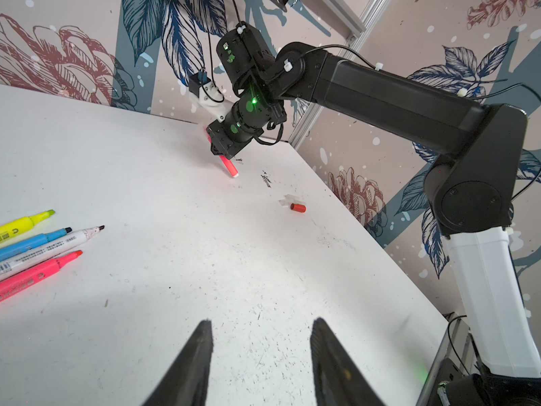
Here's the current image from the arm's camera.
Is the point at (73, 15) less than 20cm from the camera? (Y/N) N
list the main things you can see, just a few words robot arm, markers, small red piece, white table, patterned wall, gripper fingers
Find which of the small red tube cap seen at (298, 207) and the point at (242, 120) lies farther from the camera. the small red tube cap seen at (298, 207)
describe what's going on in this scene a black and white robot arm reaches over a white table and holds a red stick-like object near the far edge. some markers lie on the left side of the table, and a small red piece sits on the right. the walls behind have a floral and leaf pattern, and two dark gripper fingers show at the bottom.
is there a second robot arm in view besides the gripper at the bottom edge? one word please yes
